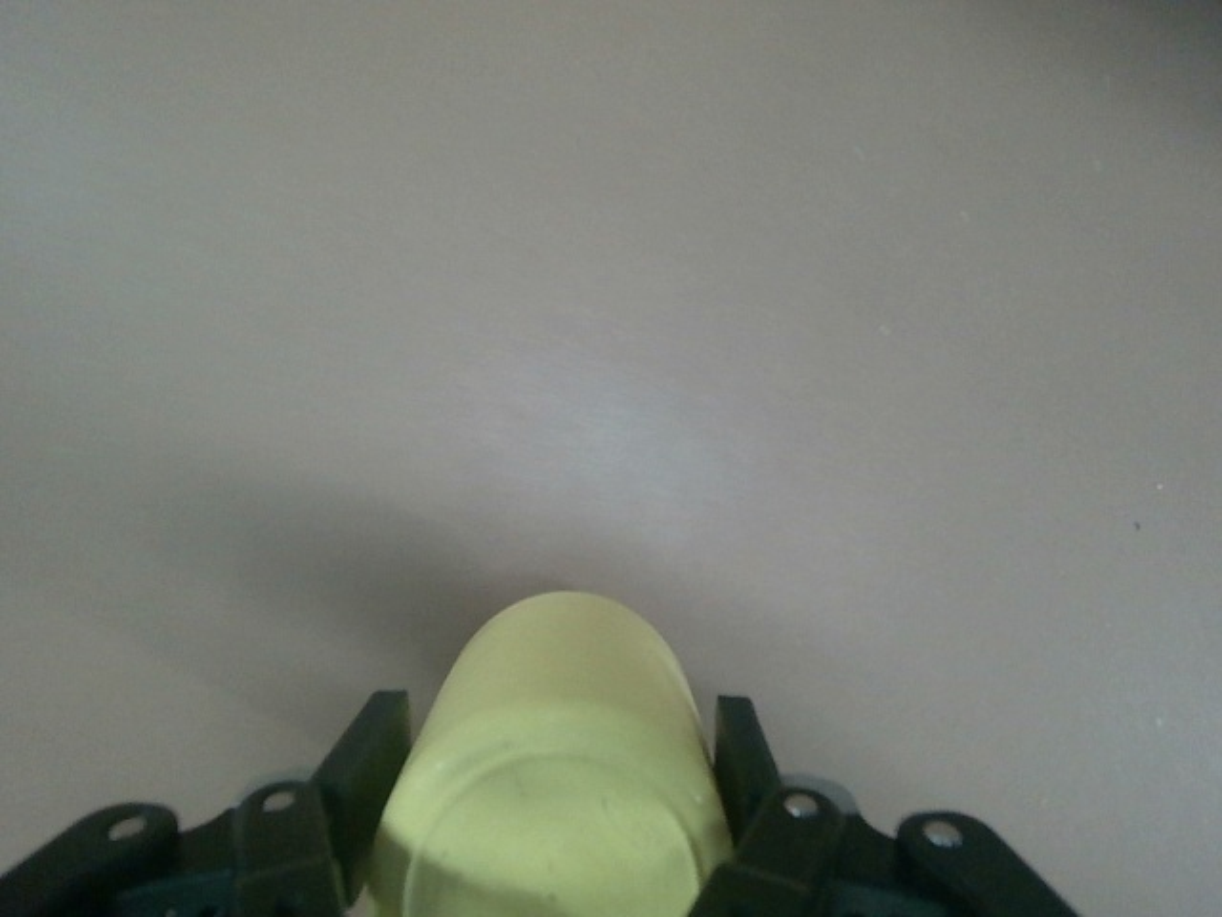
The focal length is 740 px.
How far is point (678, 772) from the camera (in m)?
0.127
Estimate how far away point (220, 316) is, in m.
0.250
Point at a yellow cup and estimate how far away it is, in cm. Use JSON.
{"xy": [554, 793], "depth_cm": 12.4}
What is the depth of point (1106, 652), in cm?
25.4
